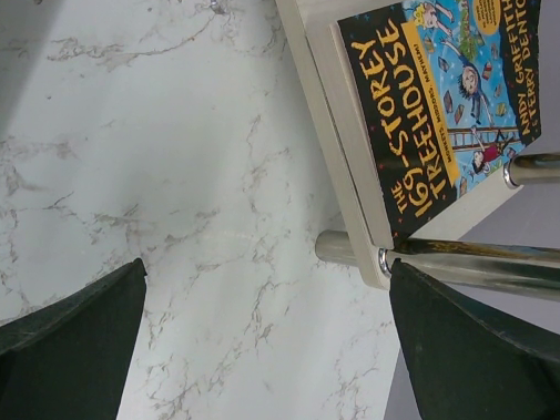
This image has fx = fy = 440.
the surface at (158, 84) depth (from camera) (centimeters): 26
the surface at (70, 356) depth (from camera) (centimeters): 9
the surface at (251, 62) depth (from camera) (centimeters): 29
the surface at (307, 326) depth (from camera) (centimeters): 32
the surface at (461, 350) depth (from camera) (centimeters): 9
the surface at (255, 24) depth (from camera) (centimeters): 29
